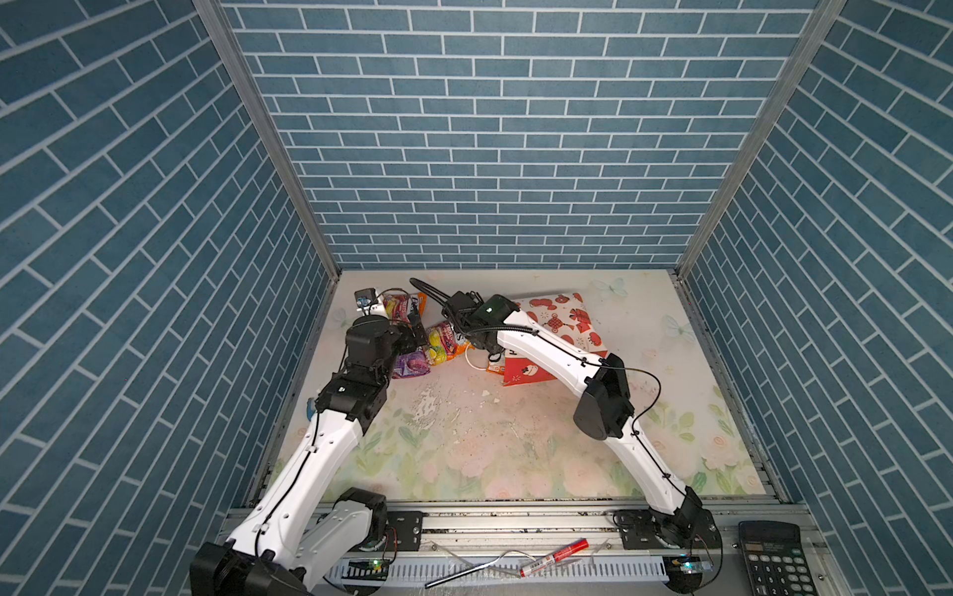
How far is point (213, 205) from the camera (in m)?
0.744
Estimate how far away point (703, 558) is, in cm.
72.3
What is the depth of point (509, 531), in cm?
76.5
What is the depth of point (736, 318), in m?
1.014
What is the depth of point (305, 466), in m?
0.460
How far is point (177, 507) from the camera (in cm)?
64.7
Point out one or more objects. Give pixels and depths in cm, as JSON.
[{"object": "black calculator", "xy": [774, 563], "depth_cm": 69.7}, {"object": "metal rod", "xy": [488, 564], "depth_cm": 70.6}]
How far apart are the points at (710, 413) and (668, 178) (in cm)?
64.2
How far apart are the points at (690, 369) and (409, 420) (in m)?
0.773
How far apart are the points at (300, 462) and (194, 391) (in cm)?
39.4
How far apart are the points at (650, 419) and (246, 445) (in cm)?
96.2
